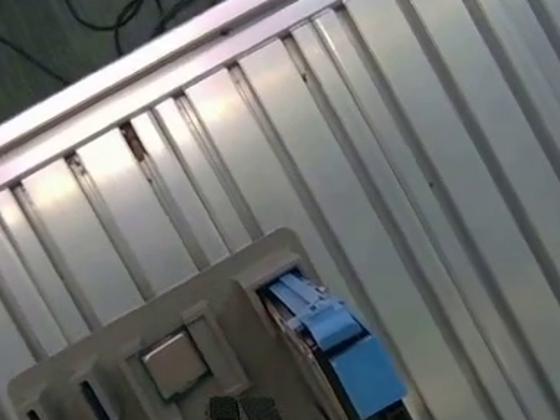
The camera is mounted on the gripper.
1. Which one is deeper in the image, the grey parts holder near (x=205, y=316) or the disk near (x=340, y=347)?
the grey parts holder
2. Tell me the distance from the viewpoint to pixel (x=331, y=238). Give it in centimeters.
39.3cm
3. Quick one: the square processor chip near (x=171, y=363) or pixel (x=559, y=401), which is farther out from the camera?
pixel (x=559, y=401)
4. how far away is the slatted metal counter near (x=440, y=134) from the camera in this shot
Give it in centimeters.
40.2cm
